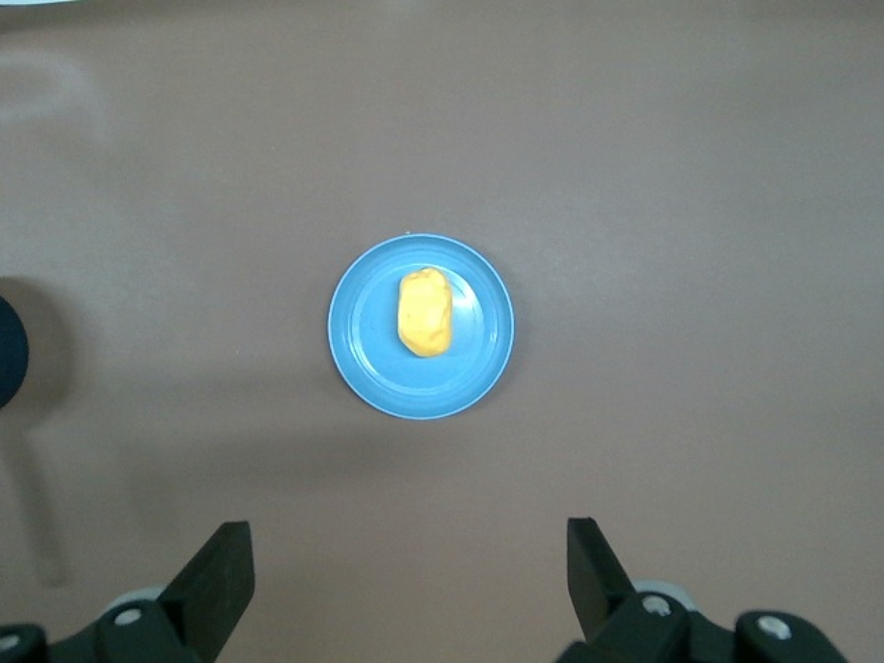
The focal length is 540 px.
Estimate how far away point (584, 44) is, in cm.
57.3
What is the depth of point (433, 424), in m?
0.593
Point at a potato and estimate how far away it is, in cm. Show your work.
Position in the image: (426, 314)
Edges: (424, 268), (424, 357)
Apparent span = 357 − 268 = 89 px
True span ≈ 9.2 cm
Depth = focal length × true span / apparent span = 540 × 9.2 / 89 = 55.8 cm
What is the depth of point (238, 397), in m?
0.592
